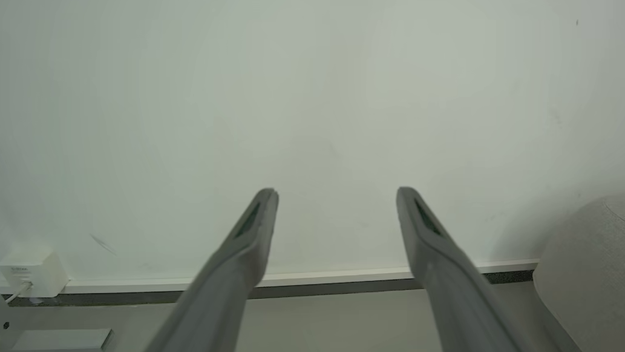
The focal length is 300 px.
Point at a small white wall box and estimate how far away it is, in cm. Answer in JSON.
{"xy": [32, 263], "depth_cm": 55.5}
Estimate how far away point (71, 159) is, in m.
0.514
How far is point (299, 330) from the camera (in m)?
0.634
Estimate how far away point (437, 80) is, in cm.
51.0
